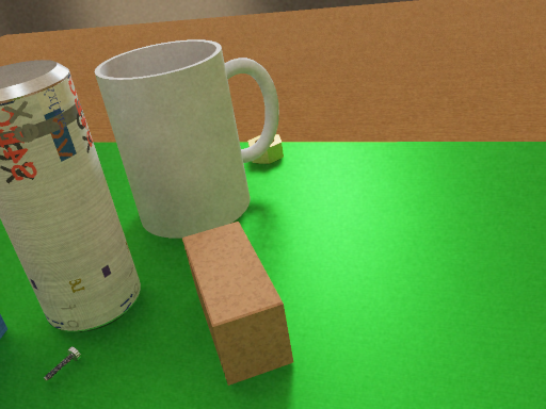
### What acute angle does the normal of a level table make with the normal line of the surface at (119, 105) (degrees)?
90

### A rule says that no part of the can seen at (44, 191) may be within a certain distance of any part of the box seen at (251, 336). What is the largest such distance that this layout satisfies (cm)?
3

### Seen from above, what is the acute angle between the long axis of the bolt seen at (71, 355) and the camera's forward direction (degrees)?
36

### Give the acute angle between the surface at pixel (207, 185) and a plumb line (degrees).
0

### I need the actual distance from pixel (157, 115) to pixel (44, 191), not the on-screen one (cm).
9

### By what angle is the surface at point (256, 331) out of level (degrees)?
90

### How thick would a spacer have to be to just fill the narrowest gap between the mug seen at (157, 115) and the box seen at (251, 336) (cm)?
6

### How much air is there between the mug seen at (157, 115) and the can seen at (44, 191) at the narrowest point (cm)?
4

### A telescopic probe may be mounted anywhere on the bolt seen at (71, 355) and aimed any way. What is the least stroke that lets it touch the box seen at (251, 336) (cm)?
6

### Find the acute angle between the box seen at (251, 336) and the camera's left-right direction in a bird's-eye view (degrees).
72

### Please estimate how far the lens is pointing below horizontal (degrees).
30

